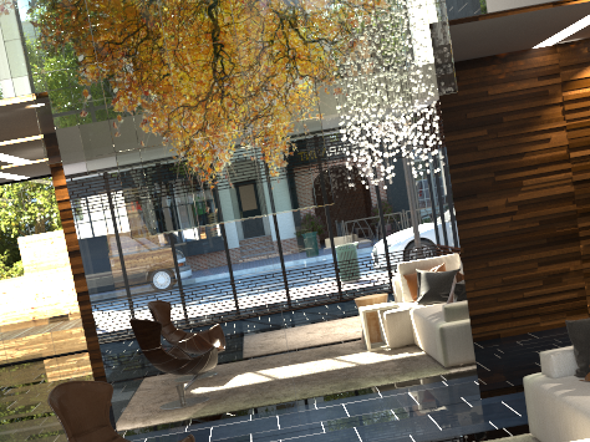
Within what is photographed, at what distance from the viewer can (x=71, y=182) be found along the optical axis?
806 cm

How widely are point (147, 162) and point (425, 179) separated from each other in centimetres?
217

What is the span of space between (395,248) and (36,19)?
299 cm

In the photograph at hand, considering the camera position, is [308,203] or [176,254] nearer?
[308,203]

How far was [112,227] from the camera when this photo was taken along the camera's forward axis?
807cm

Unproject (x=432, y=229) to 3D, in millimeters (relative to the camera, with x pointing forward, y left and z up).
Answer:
(8177, -1029, -78)

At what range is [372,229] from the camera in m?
8.16

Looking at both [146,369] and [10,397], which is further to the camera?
[10,397]

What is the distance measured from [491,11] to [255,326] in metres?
2.85

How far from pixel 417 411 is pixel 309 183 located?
2.11 metres

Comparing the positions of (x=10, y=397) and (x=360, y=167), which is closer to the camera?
(x=360, y=167)

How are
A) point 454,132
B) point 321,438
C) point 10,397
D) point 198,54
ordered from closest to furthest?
point 198,54 < point 321,438 < point 454,132 < point 10,397

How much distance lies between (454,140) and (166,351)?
14.3 feet

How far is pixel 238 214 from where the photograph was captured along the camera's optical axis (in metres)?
7.19

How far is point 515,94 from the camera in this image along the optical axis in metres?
11.2

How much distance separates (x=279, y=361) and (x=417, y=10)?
2697mm

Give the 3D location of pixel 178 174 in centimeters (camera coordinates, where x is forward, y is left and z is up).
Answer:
(718, 76, 29)

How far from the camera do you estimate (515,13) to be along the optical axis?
27.7ft

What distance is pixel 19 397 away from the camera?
12.8 m

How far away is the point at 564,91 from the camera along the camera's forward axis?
1118cm

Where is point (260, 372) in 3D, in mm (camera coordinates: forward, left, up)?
(8125, 260, -1153)

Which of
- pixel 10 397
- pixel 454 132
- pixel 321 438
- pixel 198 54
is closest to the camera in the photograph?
pixel 198 54

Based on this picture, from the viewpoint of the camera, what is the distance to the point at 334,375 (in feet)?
26.7
